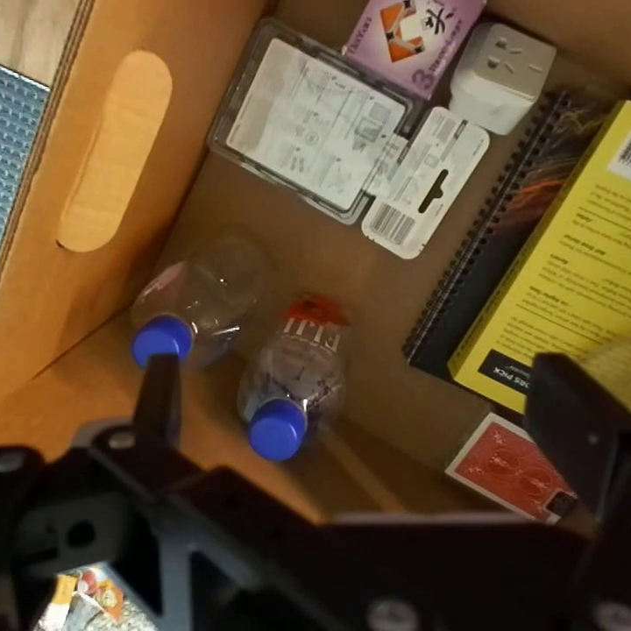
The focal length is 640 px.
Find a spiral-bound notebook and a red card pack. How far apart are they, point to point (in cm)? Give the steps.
Spiral-bound notebook: at (574, 110), depth ≈ 41.7 cm
Red card pack: at (500, 465), depth ≈ 49.8 cm
Difference in the image plane ≈ 25.0 cm
Depth difference = 49.8 - 41.7 = 8.1 cm
Distance = √(difference in the image plane² + depth difference²) = √(25.0² + 8.1²) = 26.3 cm
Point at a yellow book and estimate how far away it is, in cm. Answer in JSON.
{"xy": [598, 286], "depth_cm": 41.7}
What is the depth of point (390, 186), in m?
0.448
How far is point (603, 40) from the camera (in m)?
0.330
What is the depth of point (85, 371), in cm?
42.4
